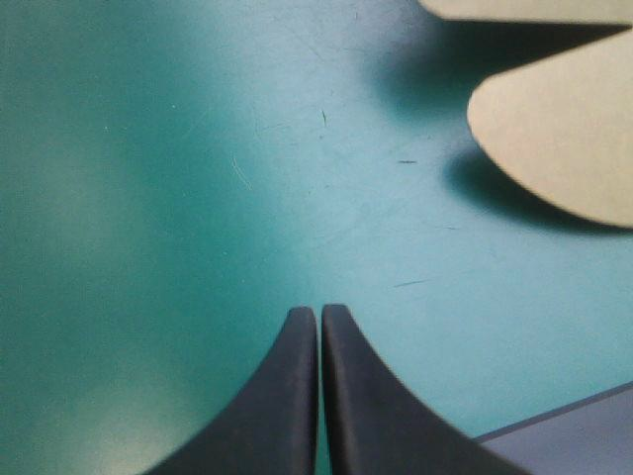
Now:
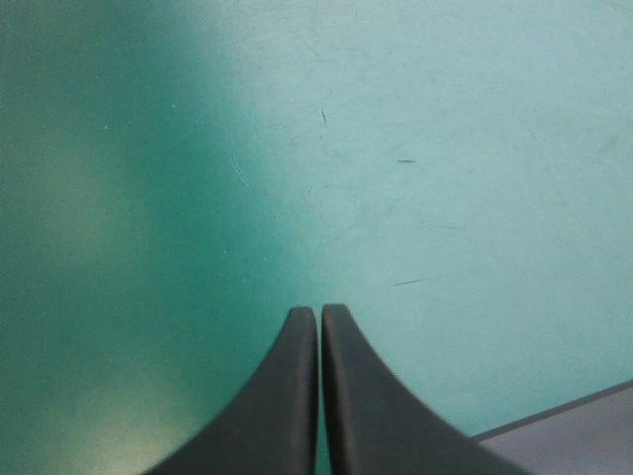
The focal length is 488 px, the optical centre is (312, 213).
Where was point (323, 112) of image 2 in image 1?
[324, 112]
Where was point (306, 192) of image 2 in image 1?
[306, 192]
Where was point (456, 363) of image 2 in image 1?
[457, 364]
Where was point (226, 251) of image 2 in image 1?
[226, 252]
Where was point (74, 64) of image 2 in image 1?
[74, 64]
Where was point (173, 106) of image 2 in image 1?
[173, 106]
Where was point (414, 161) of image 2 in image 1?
[415, 162]
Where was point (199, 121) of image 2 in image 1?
[199, 121]
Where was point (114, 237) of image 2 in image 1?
[114, 237]
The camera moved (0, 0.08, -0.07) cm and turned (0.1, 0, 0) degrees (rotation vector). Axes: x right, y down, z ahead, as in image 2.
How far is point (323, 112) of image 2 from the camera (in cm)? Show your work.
Match in image 1: (324, 112)
Lens distortion: small
Corrected for the turn = (324, 112) rotated by (-0.1, 0, 0) degrees = (324, 113)
Parallax in x = 324 - 323 = 1 px, too small to triangulate
Estimated depth ~ 26.2 cm
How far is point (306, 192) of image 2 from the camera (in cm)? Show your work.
Match in image 1: (306, 192)
Lens distortion: small
Corrected for the turn = (306, 192) rotated by (-0.1, 0, 0) degrees = (306, 193)
Parallax in y = 193 - 192 = 1 px, too small to triangulate
Estimated depth ~ 24.6 cm
